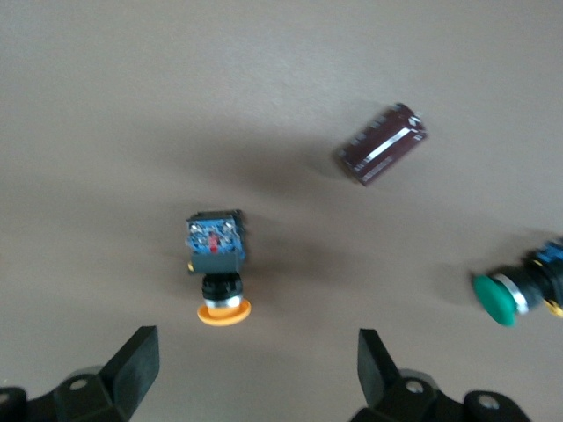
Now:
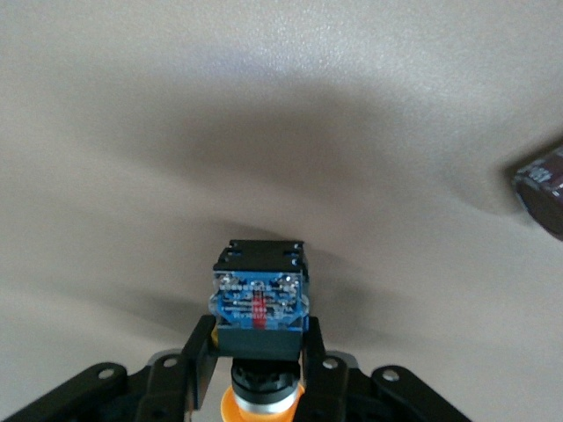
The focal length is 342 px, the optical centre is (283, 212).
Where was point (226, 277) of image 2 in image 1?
[193, 225]
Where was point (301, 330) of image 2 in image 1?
[237, 251]
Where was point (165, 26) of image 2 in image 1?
[152, 103]
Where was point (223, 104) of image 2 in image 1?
[185, 138]
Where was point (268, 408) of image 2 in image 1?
[226, 302]
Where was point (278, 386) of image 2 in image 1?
[228, 288]
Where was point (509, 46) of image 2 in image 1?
[322, 93]
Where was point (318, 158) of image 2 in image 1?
[238, 161]
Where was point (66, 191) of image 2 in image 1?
[103, 196]
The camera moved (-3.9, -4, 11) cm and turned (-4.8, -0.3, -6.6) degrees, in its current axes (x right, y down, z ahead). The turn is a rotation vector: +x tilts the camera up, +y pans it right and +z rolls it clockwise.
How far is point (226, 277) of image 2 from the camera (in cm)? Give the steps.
Match in image 1: (193, 225)
Lens distortion: small
With the camera's turn undone = (193, 225) rotated by (4.8, 0.3, 6.6) degrees = (196, 186)
Parallax in y = 186 - 277 = -91 px
Pixels from centre = 186 - 212 = -26 px
Depth = (focal length * move down - pixels from centre * move ahead) / parallax = (342 * (-4) - (-26) * 11) / (-91) = (-1368 - (-286)) / (-91) = -1082 / (-91) = 11.9 cm
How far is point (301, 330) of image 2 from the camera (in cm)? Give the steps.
Match in image 1: (237, 251)
Lens distortion: small
With the camera's turn undone = (237, 251) rotated by (4.8, 0.3, 6.6) degrees = (237, 217)
Parallax in y = 217 - 330 = -113 px
Pixels from centre = 217 - 212 = 5 px
Depth = (focal length * move down - pixels from centre * move ahead) / parallax = (342 * (-4) - 5 * 11) / (-113) = (-1368 - 55) / (-113) = -1423 / (-113) = 12.6 cm
